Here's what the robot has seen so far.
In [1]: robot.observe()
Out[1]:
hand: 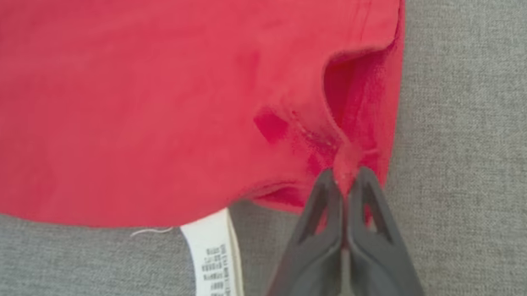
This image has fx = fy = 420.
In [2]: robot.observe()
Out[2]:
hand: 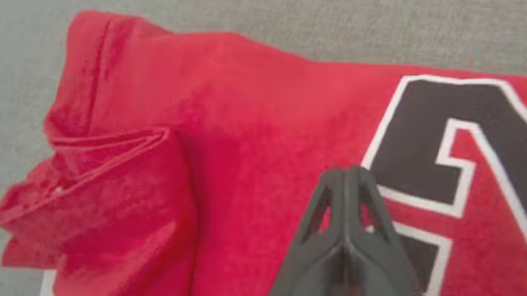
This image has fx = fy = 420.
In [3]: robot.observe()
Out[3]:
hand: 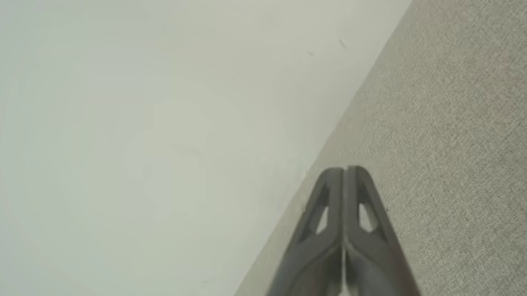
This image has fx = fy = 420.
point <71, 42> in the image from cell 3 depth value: 61 cm
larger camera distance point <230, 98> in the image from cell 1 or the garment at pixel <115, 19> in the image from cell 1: the garment at pixel <115, 19> in the image from cell 1
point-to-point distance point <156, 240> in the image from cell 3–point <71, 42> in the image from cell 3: 35 cm
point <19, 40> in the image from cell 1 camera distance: 22 cm
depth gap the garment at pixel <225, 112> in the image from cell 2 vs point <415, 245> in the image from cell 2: 5 cm
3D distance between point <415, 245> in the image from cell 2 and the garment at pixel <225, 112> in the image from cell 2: 8 cm
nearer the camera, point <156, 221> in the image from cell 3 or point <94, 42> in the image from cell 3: point <94, 42> in the image from cell 3
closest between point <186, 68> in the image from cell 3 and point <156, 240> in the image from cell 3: point <186, 68> in the image from cell 3
